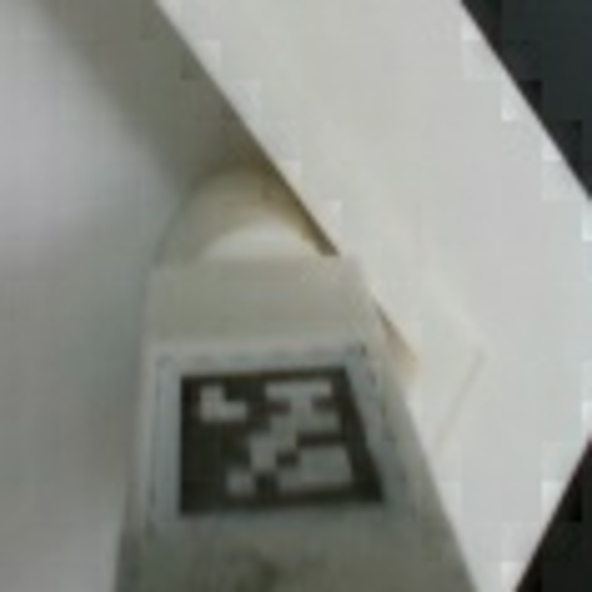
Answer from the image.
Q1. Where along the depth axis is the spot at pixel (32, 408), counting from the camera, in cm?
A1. 14 centimeters

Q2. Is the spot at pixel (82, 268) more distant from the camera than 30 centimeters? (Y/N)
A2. N

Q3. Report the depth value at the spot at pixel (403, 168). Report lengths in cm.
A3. 12 centimeters

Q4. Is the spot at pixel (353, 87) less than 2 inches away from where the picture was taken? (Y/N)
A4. N

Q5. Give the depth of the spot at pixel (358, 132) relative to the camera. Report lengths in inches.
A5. 5 inches

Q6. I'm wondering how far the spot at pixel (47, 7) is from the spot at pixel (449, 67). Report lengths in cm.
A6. 7 centimeters

